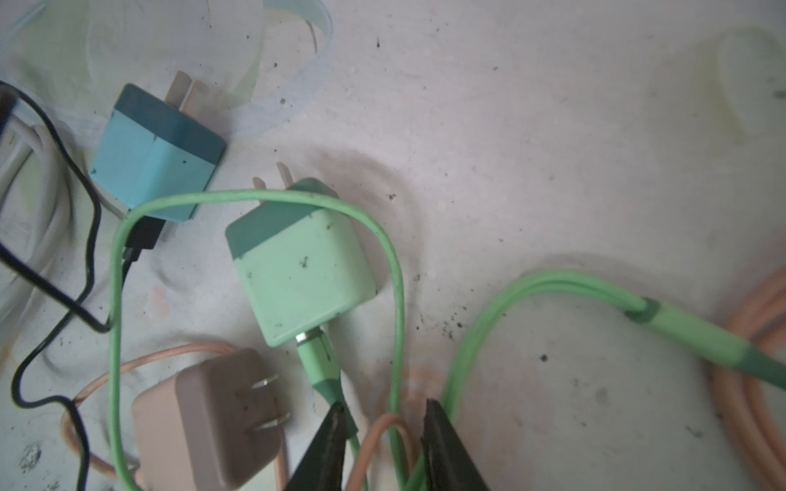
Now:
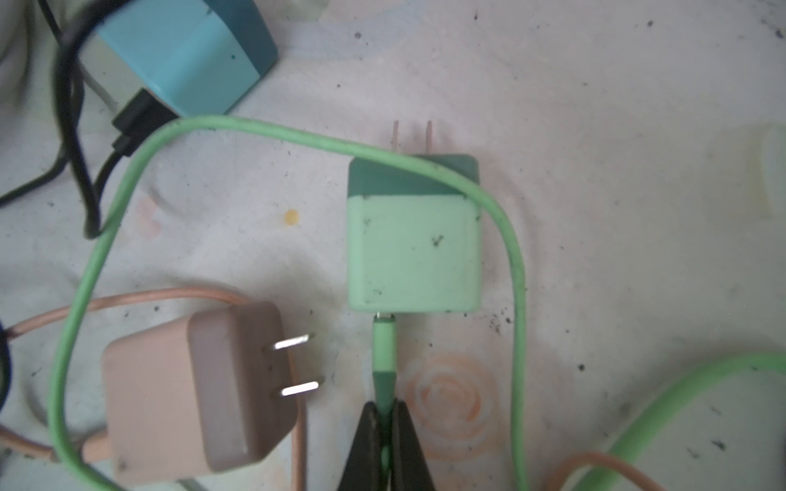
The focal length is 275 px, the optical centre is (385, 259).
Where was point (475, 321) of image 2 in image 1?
[426, 332]
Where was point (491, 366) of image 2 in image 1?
[449, 373]
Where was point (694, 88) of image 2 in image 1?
[618, 28]
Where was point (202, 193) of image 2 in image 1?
[193, 272]
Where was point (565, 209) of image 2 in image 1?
[496, 200]
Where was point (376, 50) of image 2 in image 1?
[299, 108]
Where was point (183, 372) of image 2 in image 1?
[175, 426]
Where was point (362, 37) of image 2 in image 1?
[286, 101]
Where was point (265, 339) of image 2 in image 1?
[239, 384]
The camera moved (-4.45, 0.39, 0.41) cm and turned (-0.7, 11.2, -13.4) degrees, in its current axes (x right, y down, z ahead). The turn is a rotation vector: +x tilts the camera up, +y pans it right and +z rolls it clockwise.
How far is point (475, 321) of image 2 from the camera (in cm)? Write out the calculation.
In image 1: (426, 332)
Lens distortion: small
Without the rotation = (426, 332) rotated by (0.7, -11.2, 13.4) degrees = (355, 329)
Disparity in x = 355 - 475 = -120 px
Pixels from centre = 355 - 385 = -30 px
Depth = (focal length * move right - pixels from centre * move ahead) / disparity = (275 * (-4.45) - (-30) * 0.41) / (-120) = (-1223.75 - (-12.3)) / (-120) = -1211.45 / (-120) = 10.1 cm
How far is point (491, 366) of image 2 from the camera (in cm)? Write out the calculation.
In image 1: (449, 373)
Lens distortion: small
Without the rotation = (449, 373) rotated by (0.7, -11.2, 13.4) degrees = (368, 373)
Disparity in x = 368 - 491 = -123 px
Pixels from centre = 368 - 385 = -17 px
Depth = (focal length * move right - pixels from centre * move ahead) / disparity = (275 * (-4.45) - (-17) * 0.41) / (-123) = (-1223.75 - (-6.97)) / (-123) = -1216.78 / (-123) = 9.9 cm
